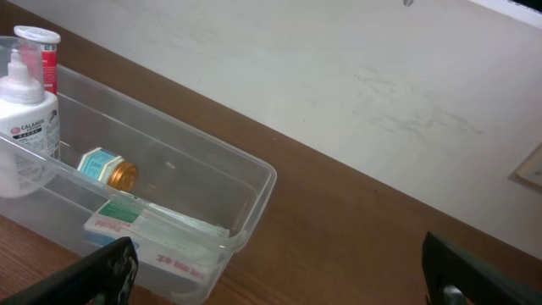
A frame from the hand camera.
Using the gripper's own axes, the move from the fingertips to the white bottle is twenty centimetres left, one centimetre up and fifteen centimetres forward.
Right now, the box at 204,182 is twenty-three centimetres from the gripper tips.
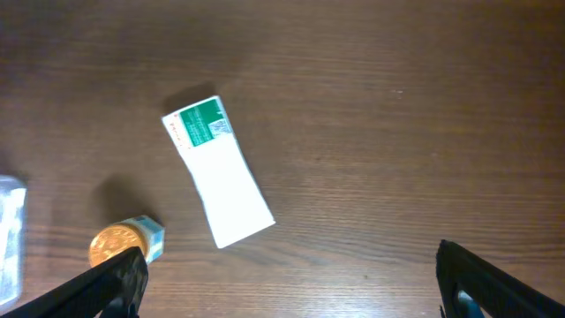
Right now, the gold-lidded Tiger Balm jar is sixteen centimetres from the gripper tips.
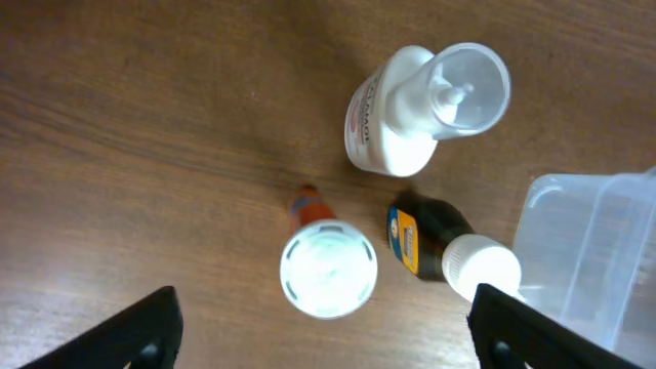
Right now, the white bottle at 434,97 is seven centimetres from the gripper tips.
